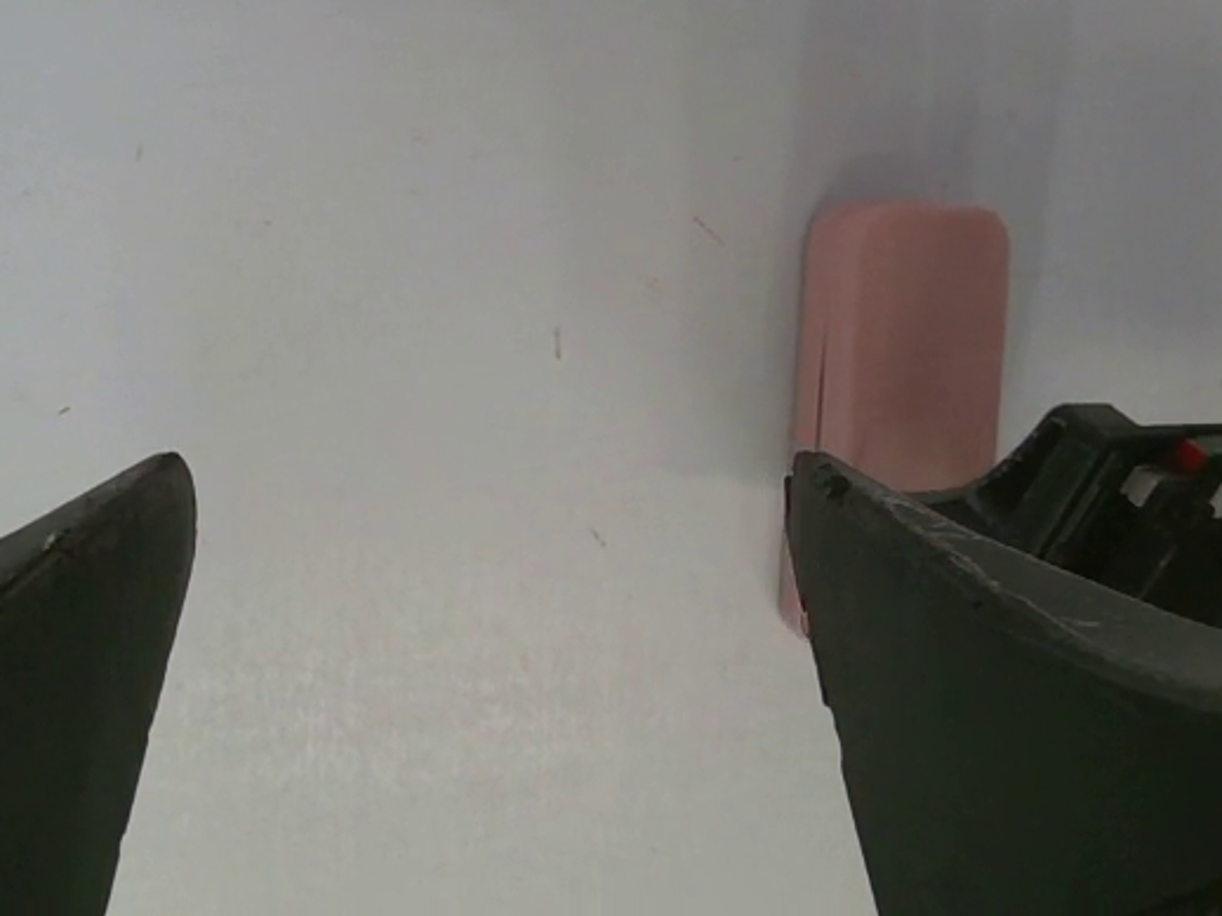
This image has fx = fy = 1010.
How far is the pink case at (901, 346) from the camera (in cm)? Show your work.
Actual span ≈ 7.2 cm
Edges: (802, 340), (1001, 352)
Apparent span = √((1001 − 802)² + (352 − 340)²) = 199 px
Distance from the camera = focal length × actual span / apparent span = 1010 × 7.2 / 199 = 36.5 cm
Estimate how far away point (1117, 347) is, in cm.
42.1
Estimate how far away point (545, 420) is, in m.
0.34
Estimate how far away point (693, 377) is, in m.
0.36
